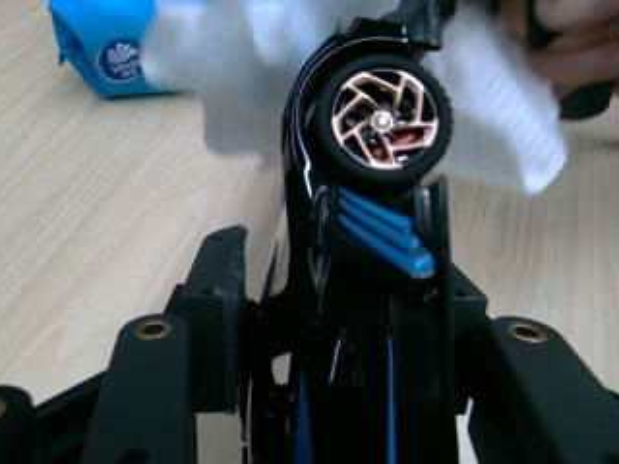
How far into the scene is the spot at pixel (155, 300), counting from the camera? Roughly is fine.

Roughly 20 centimeters.

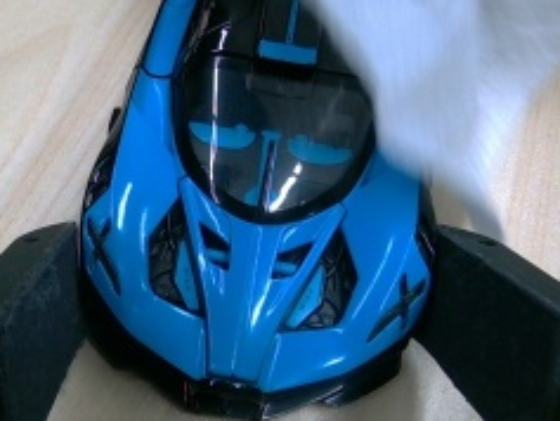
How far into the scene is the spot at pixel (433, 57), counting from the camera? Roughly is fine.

Roughly 9 centimeters.

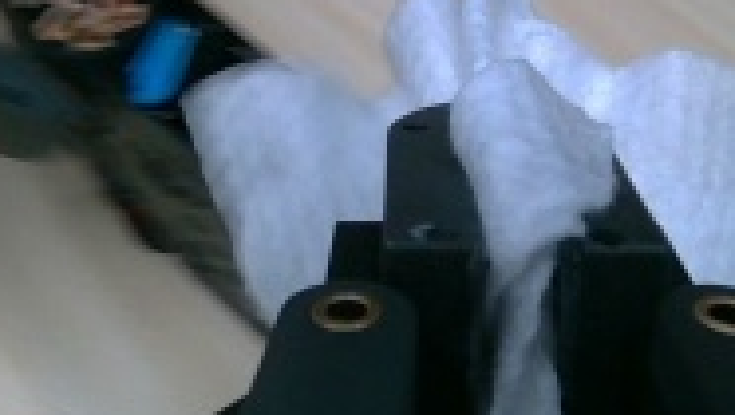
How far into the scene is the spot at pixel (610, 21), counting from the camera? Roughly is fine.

Roughly 23 centimeters.

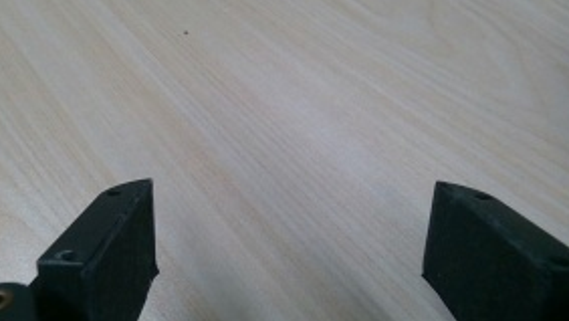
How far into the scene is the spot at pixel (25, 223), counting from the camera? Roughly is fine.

Roughly 13 centimeters.

